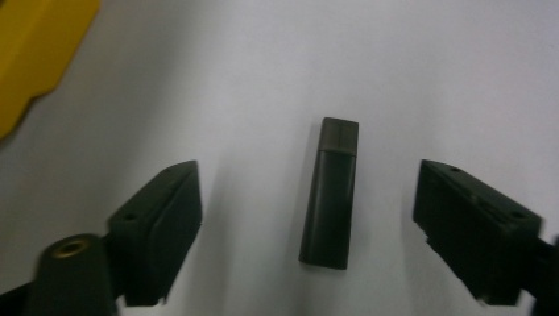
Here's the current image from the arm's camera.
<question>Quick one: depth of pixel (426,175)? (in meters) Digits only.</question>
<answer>0.087</answer>
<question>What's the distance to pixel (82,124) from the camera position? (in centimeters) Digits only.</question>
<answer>12.4</answer>
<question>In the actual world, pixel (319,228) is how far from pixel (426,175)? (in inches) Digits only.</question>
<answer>1.7</answer>
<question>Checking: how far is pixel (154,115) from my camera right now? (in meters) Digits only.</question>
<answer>0.127</answer>
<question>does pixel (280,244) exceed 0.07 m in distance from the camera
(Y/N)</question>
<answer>Y</answer>
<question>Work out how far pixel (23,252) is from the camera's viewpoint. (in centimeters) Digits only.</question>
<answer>10.9</answer>
